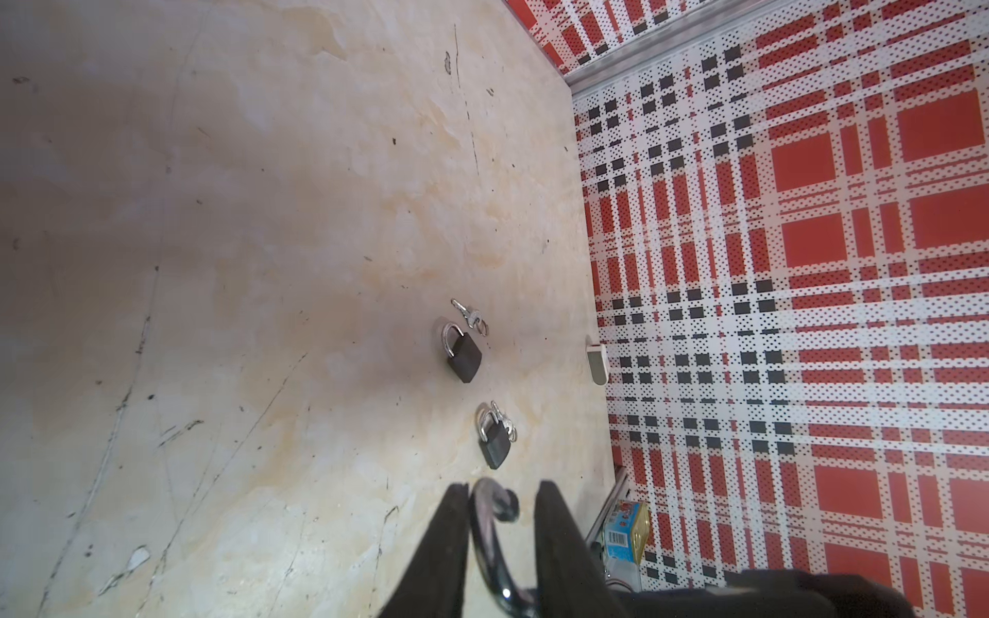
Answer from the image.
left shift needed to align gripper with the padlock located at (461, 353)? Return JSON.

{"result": true}

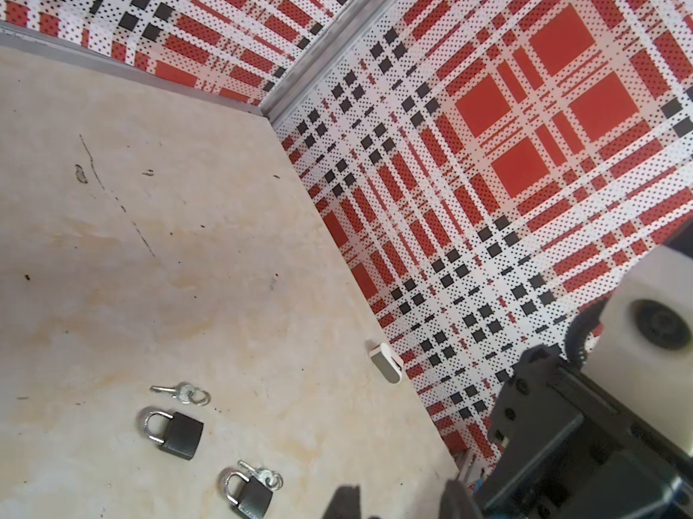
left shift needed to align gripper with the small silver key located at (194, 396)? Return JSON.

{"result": true}

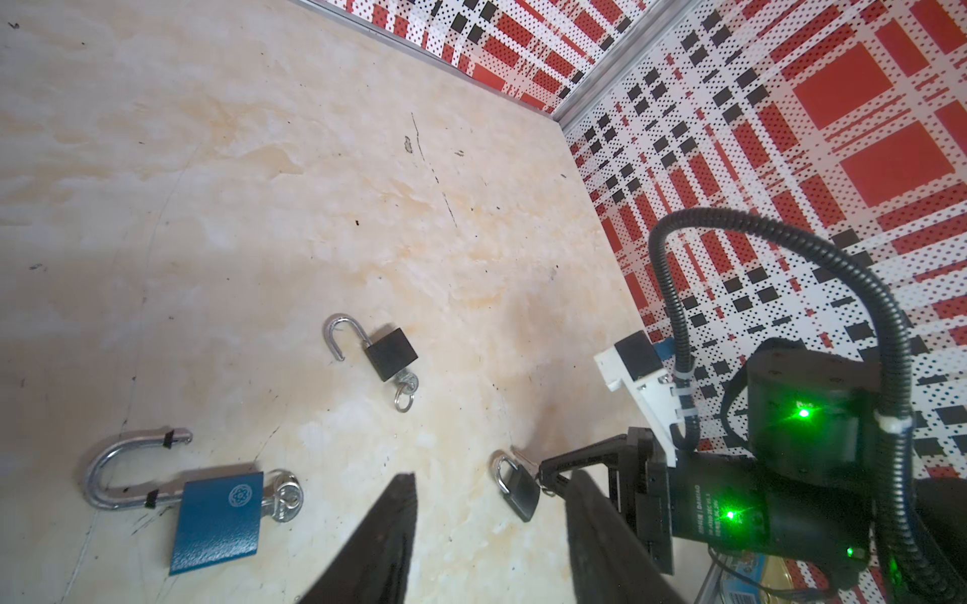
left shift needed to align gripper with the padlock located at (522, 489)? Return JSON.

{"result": false}

